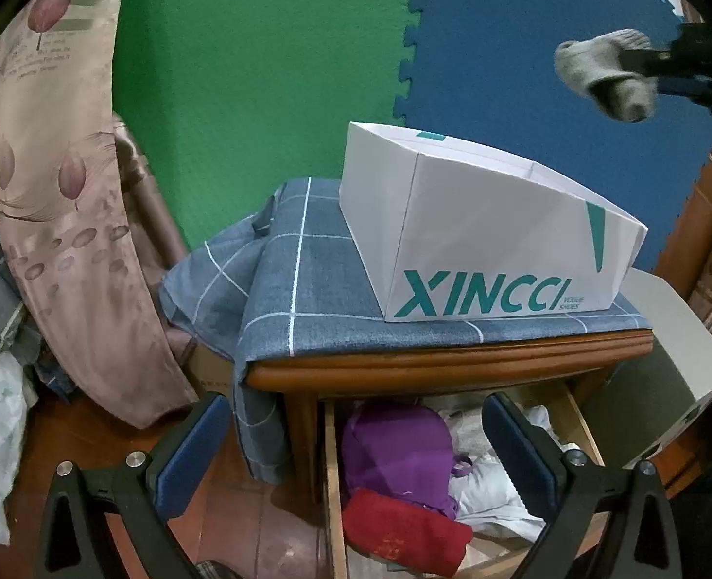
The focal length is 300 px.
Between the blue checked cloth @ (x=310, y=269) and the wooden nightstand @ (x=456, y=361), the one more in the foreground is the wooden nightstand.
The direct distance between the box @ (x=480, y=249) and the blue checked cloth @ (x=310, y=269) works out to 13.6 centimetres.
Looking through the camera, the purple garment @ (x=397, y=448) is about 27.3 centimetres away.
